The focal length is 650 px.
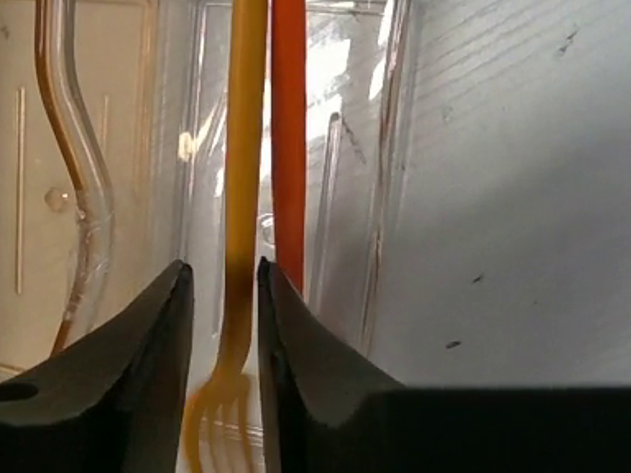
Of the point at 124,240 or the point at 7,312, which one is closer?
the point at 124,240

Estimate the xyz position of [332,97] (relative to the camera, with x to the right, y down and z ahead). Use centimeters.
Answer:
(0.5, -4.2, 19.3)

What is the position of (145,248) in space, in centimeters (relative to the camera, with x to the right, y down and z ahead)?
(-5.7, 0.4, 21.0)

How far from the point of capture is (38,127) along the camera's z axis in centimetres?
21.9

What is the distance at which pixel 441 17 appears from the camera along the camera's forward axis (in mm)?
183

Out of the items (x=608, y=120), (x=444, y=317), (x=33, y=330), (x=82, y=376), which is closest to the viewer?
(x=82, y=376)

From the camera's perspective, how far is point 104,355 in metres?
0.089

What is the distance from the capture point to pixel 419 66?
0.187 m

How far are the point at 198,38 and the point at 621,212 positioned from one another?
0.440 ft

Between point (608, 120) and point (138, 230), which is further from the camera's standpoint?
point (138, 230)

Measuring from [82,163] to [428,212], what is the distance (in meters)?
0.100

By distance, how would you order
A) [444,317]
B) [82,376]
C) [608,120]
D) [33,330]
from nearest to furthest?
[82,376] → [608,120] → [444,317] → [33,330]

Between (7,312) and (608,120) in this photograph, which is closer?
(608,120)

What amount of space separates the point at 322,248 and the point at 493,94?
0.068 metres

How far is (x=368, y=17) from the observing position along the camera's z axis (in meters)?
0.185

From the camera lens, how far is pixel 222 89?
0.661 feet

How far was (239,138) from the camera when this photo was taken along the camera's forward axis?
5.48 inches

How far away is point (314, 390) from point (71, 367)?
33 millimetres

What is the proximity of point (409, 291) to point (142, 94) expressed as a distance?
0.350ft

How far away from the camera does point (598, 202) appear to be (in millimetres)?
184

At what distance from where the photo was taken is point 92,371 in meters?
0.082

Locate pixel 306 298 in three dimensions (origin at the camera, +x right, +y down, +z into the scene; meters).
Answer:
(-0.003, 0.020, 0.208)

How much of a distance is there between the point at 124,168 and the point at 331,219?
0.071 metres
